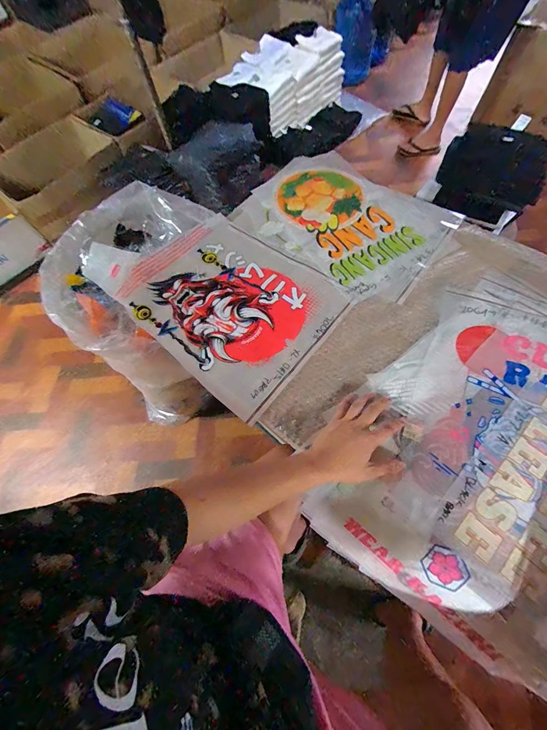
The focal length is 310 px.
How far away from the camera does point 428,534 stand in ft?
1.42

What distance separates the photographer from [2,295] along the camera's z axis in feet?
5.13

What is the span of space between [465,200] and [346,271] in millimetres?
452

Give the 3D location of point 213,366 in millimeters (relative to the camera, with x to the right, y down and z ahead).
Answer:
(-112, 4, 581)

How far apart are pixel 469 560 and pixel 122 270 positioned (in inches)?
32.32

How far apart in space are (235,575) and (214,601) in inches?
1.80

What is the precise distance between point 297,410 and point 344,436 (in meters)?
0.09

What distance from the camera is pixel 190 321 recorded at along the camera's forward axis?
0.63 meters

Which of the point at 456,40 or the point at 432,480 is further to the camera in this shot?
the point at 456,40

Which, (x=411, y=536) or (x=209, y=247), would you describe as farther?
(x=209, y=247)

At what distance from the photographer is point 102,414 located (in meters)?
1.29

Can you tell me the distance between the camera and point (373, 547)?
461mm

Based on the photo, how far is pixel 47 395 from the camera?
54.85 inches

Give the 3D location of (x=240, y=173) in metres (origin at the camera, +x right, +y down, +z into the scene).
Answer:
(-0.187, -1.079, 1.753)

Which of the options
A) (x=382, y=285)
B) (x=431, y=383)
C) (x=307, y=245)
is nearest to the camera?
(x=431, y=383)

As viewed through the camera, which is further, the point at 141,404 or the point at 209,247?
the point at 141,404

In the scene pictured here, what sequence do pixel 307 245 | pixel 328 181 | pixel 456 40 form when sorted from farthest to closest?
pixel 456 40
pixel 328 181
pixel 307 245

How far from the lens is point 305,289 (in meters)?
0.65

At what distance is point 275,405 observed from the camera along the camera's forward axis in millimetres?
534

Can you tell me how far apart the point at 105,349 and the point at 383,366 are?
57.7cm

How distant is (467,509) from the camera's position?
1.447 ft

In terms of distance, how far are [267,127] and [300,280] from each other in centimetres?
173.4

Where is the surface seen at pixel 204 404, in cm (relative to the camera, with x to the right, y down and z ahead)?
(-26.6, 15.0, 119.1)
